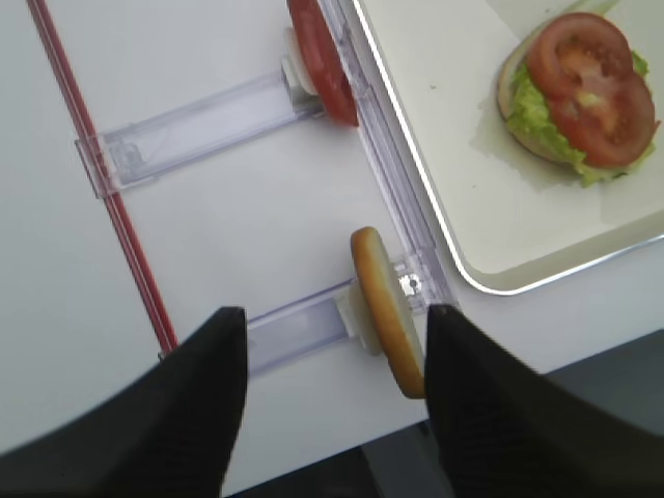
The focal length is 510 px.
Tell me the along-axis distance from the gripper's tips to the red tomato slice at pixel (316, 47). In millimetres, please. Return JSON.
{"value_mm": 172}

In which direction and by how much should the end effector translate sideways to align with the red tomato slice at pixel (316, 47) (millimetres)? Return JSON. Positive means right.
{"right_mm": -8}

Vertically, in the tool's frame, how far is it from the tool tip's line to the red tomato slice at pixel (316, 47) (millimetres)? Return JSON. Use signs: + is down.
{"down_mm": -60}

